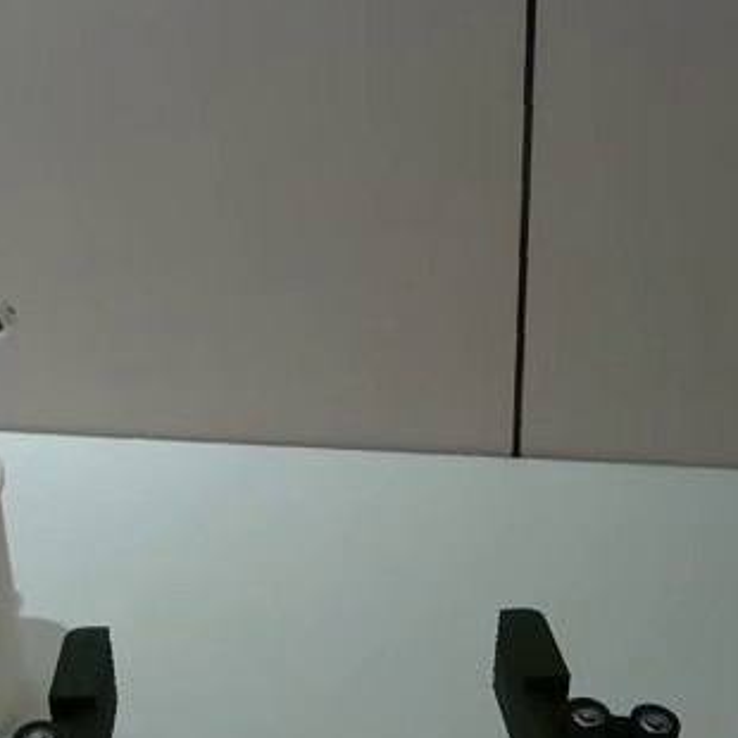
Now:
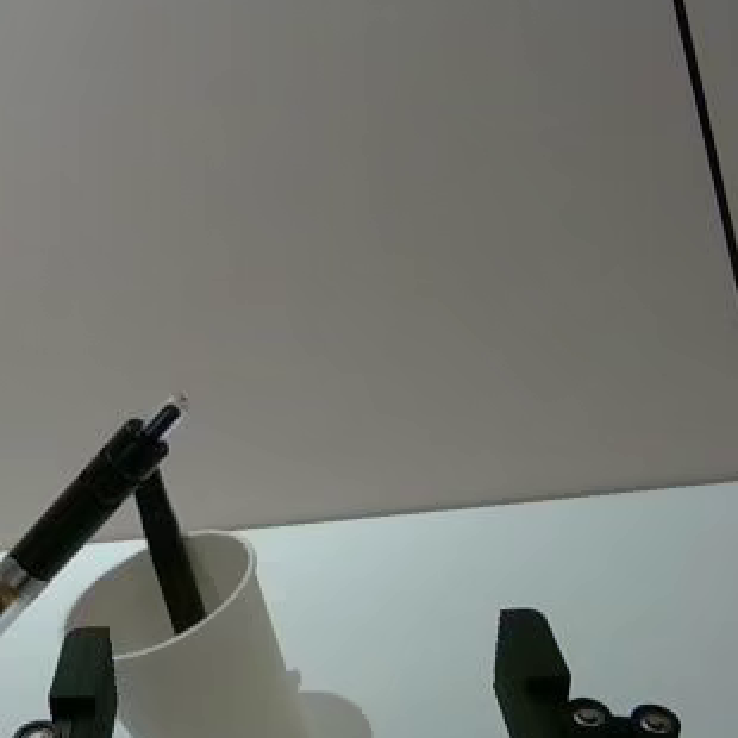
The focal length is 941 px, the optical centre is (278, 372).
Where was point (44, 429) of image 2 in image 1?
out of view
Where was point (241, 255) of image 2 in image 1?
[24, 133]
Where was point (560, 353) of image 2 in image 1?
[341, 306]
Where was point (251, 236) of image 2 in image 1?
[39, 114]
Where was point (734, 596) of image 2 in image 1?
[463, 567]
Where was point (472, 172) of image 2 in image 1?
[294, 101]
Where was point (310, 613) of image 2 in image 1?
[37, 532]
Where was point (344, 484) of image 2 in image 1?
[91, 400]
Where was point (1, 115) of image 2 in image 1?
out of view
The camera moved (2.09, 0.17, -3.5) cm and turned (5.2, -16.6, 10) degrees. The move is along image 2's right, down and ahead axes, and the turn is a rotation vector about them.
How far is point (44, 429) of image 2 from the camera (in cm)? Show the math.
Match in image 1: out of view, so can't triangulate
Depth by eye ≈ 71.9 cm
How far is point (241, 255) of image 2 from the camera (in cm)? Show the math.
Match in image 1: (24, 133)
Lens distortion: small
Corrected for the turn = (24, 133) rotated by (-5.2, 16.6, -10) degrees = (275, 251)
Parallax in x = 275 - 241 = 34 px
Pixels from centre = 275 - 278 = -3 px
Depth = (focal length * move right - pixels from centre * move ahead) / parallax = (941 * 2.09 - (-3) * (-3.5)) / 34 = (1966.69 - 10.5) / 34 = 1956.19 / 34 = 57.5 cm
